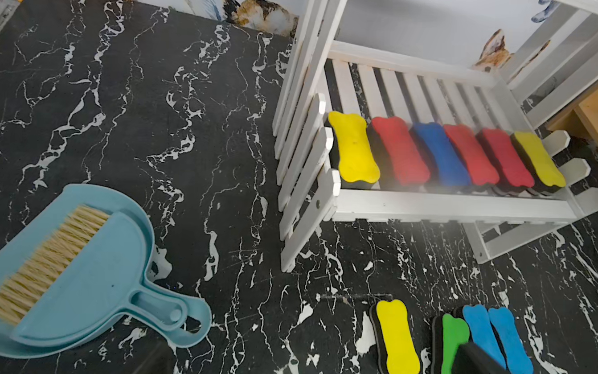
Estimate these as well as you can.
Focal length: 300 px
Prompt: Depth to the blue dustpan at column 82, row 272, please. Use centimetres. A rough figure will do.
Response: 28 centimetres.

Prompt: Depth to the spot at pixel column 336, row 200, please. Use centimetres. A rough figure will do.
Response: 22 centimetres.

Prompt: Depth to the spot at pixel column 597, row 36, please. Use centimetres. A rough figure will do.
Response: 30 centimetres.

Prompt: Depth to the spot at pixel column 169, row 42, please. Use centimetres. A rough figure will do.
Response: 48 centimetres.

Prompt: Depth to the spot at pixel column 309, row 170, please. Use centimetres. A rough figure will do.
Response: 26 centimetres.

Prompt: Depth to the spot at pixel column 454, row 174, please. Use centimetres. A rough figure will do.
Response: 27 centimetres.

